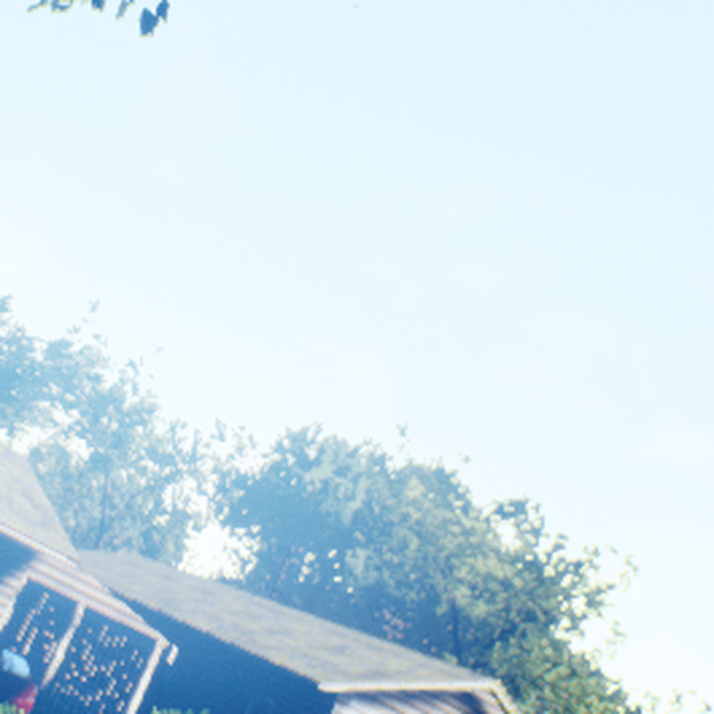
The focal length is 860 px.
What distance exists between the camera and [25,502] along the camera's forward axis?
20991 mm

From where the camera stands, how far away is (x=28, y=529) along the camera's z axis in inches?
758

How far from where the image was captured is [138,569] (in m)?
36.6

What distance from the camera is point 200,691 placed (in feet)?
88.1

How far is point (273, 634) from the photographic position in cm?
2745

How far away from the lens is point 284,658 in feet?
79.3
